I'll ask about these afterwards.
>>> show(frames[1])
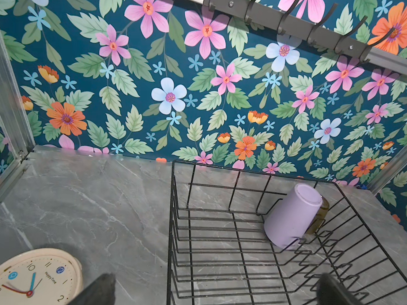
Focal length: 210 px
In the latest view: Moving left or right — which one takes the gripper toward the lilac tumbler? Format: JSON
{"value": "right"}
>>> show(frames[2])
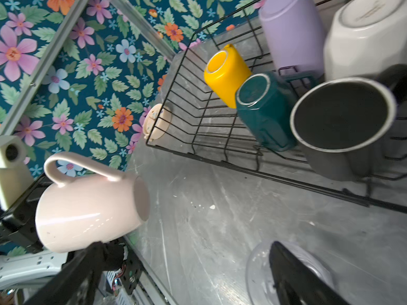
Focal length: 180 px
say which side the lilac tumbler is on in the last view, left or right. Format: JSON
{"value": "right"}
